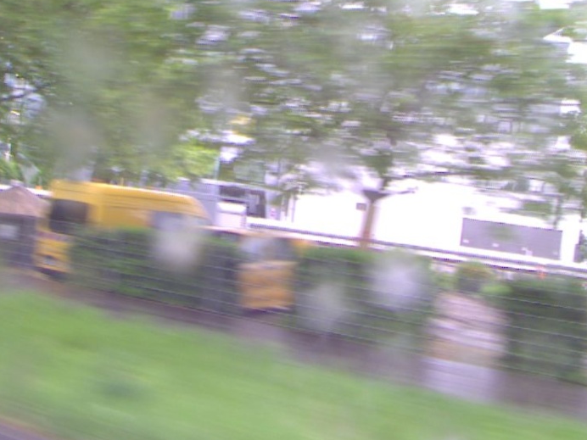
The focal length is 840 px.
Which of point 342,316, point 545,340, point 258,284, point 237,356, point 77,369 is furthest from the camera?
point 258,284

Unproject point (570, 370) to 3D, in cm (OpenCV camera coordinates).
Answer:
(409, 215, 1240)

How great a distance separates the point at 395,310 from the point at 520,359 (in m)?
2.16

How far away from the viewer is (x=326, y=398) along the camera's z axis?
25.9 ft

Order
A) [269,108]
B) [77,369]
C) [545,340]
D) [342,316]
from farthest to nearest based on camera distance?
[269,108]
[342,316]
[545,340]
[77,369]

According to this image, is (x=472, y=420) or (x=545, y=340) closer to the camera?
(x=472, y=420)

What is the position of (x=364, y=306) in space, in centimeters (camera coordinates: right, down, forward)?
(121, 142, 1427)

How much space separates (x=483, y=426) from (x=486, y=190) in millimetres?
6881

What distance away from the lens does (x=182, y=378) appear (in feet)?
26.0

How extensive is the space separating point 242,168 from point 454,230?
48.6m

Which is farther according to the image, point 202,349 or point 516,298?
point 516,298

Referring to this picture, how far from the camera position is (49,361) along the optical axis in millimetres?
7550

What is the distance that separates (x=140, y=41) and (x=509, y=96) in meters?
7.09

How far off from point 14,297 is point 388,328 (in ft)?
19.8

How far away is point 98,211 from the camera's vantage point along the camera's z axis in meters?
18.9

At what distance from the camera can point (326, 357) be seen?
38.8 feet

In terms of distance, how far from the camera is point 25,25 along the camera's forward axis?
66.7 ft

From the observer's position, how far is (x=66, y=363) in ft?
24.6

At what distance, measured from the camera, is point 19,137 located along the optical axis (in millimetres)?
31518

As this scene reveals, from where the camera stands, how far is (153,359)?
8.69 meters

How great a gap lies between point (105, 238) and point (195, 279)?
2594mm

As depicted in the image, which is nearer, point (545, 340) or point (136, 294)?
point (545, 340)

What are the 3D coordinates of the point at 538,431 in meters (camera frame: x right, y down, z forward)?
(2.28, 1.91, 7.80)
